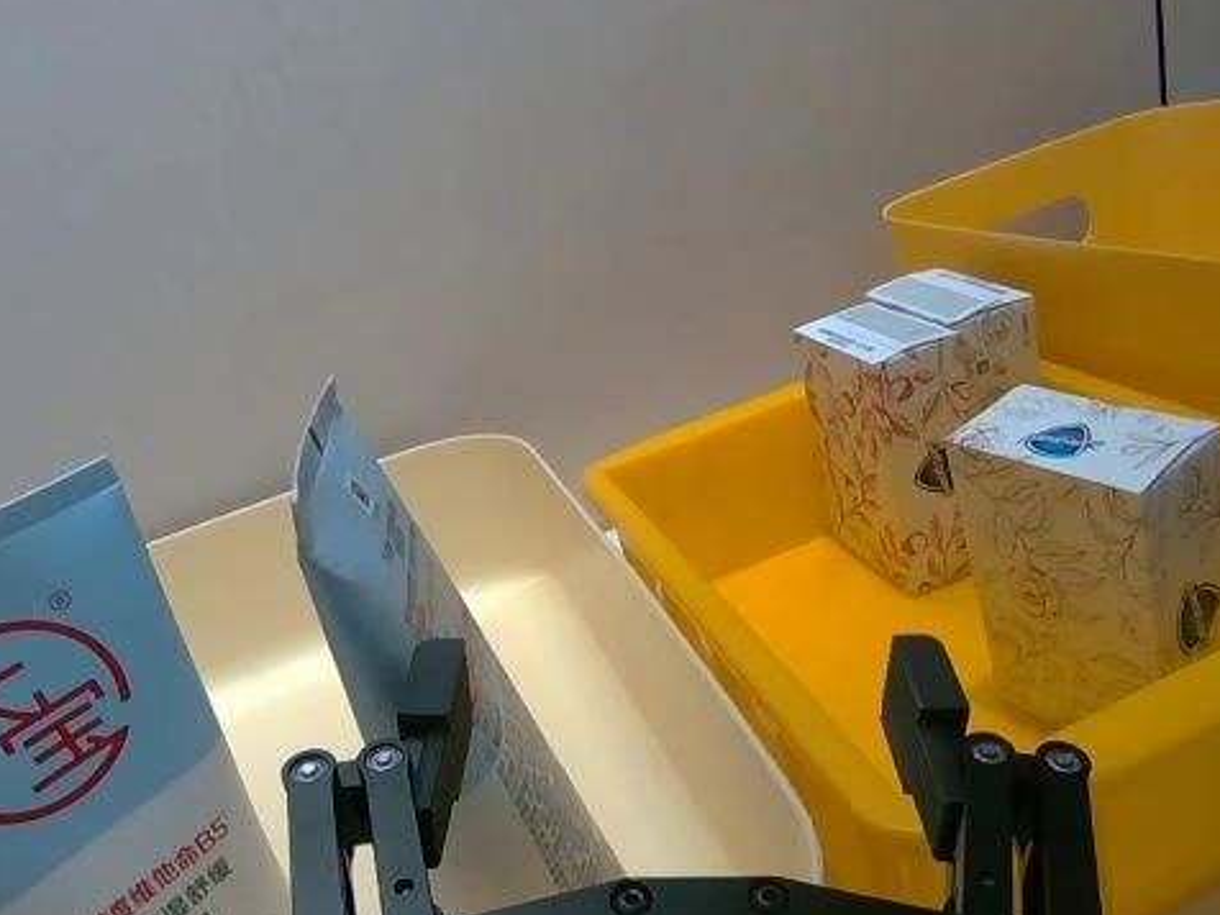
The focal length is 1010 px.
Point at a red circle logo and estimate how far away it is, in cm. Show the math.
Position in the image: (11, 708)
Endpoints: (16, 621), (16, 824)
Size in the image = 824 − 621 = 203 px
True size ≈ 3.9 cm
Depth = focal length × true size ÷ size in the image = 1010 × 3.9 ÷ 203 = 19.4 cm
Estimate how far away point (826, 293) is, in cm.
52.7
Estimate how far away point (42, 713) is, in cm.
19.8
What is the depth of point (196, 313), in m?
0.42
